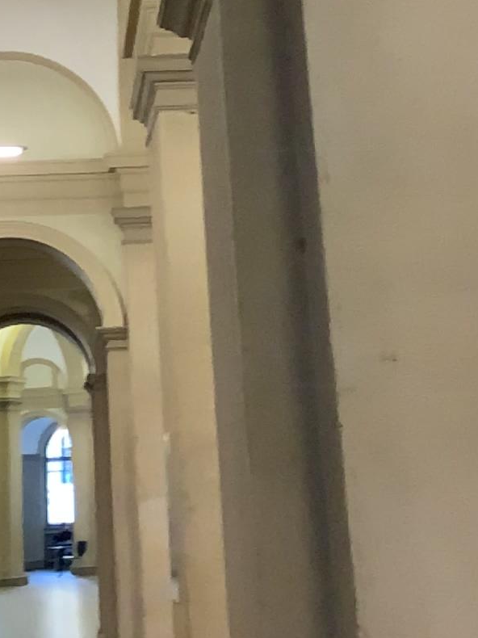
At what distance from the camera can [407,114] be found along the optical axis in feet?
10.1

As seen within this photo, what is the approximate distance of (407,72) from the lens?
3.10 meters

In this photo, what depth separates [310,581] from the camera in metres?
3.08

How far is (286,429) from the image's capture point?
3.13m

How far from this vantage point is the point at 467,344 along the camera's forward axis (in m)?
3.03

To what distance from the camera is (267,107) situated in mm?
3237

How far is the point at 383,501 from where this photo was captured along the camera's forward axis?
9.70 feet

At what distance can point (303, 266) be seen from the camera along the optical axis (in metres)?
3.06

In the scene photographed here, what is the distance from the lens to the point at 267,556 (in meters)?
3.17
